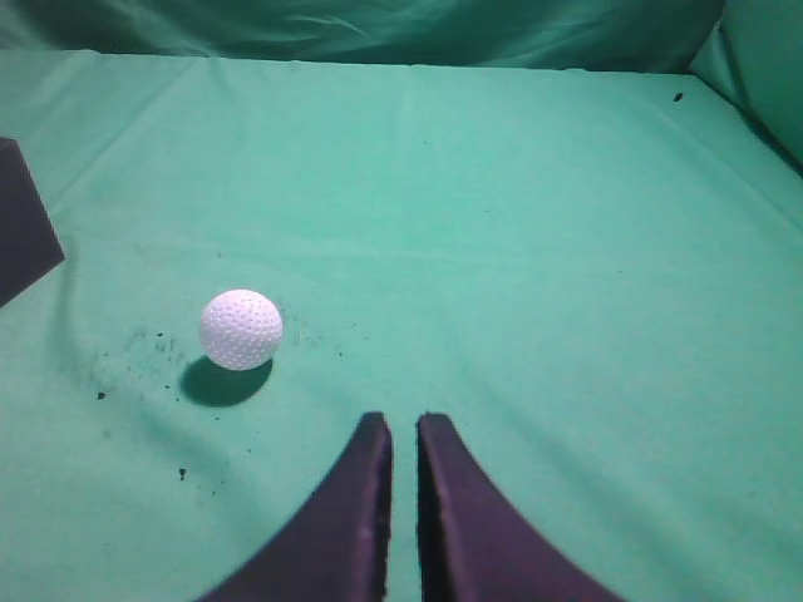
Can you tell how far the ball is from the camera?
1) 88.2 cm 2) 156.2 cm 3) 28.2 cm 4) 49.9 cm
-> 3) 28.2 cm
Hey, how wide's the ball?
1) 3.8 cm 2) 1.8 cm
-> 1) 3.8 cm
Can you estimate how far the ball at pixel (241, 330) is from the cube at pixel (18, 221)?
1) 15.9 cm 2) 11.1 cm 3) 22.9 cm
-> 1) 15.9 cm
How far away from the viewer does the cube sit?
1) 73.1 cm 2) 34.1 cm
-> 2) 34.1 cm
